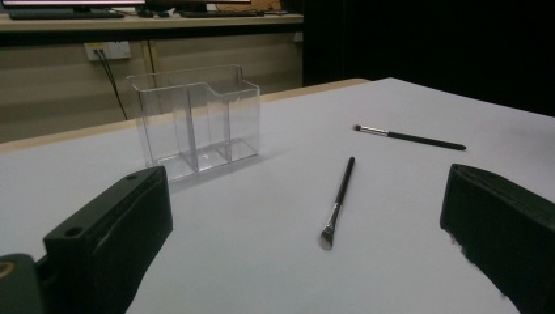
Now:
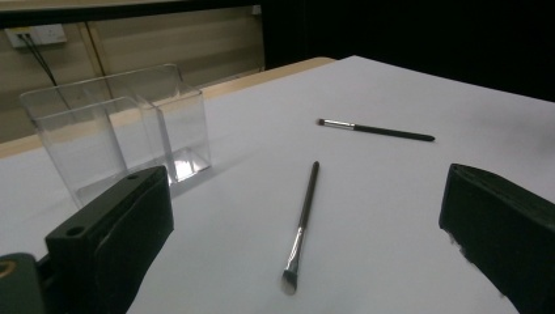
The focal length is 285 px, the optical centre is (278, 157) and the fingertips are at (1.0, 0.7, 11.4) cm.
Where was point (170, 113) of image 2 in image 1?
[232, 106]
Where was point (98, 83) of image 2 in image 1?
[179, 74]
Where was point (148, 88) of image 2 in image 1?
[215, 83]
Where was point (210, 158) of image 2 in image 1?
[258, 148]
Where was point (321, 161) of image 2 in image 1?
[356, 157]
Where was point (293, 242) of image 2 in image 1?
[330, 213]
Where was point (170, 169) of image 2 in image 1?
[226, 152]
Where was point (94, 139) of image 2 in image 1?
[168, 124]
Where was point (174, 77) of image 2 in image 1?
[237, 76]
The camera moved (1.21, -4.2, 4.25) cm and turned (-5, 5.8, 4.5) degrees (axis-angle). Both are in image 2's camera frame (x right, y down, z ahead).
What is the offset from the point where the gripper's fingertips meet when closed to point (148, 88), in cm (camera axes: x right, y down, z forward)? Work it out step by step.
Same point in image 1: (215, 83)
Lens distortion: small
Without the rotation = (215, 83) rotated by (5, -5.8, -4.5) degrees = (175, 60)
Disparity in y = 60 − 88 = -28 px
Pixels from centre = 60 − 157 = -97 px
Depth = (focal length × move down − pixels from centre × move ahead) / disparity = (285 × (-4.2) − (-97) × 4.25) / (-28) = (-1197 − (-412.25)) / (-28) = -784.75 / (-28) = 28.0 cm
Right of the camera = (x − centre x) × depth / focal length = (148 − 278) × 28.0 / 285 = -12.8 cm
Down from the camera = (y − centre y) × depth / focal length = (88 − 157) × 28.0 / 285 = -6.8 cm
From the fingertips = (right, down, depth) − fingertips = (-12.8, -6.8, 28.0) − (1.0, 0.7, 11.4) = (-13.8, -7.5, 16.6) cm
If I closed now, would that point be between the fingertips? no
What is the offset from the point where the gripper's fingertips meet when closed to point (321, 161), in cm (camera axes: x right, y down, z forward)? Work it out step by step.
Same point in image 1: (356, 157)
Lens distortion: small
Without the rotation = (356, 157) rotated by (5, -5.8, -4.5) degrees = (325, 127)
Disparity in y = 127 − 161 = -34 px
Pixels from centre = 127 − 157 = -30 px
Depth = (focal length × move down − pixels from centre × move ahead) / disparity = (285 × (-4.2) − (-30) × 4.25) / (-34) = (-1197 − (-127.5)) / (-34) = -1069.5 / (-34) = 31.5 cm
Right of the camera = (x − centre x) × depth / focal length = (321 − 278) × 31.5 / 285 = 4.8 cm
Down from the camera = (y − centre y) × depth / focal length = (161 − 157) × 31.5 / 285 = 0.4 cm
From the fingertips = (right, down, depth) − fingertips = (4.8, 0.4, 31.5) − (1.0, 0.7, 11.4) = (3.8, -0.3, 20.1) cm
If I closed now, would that point be between the fingertips? no
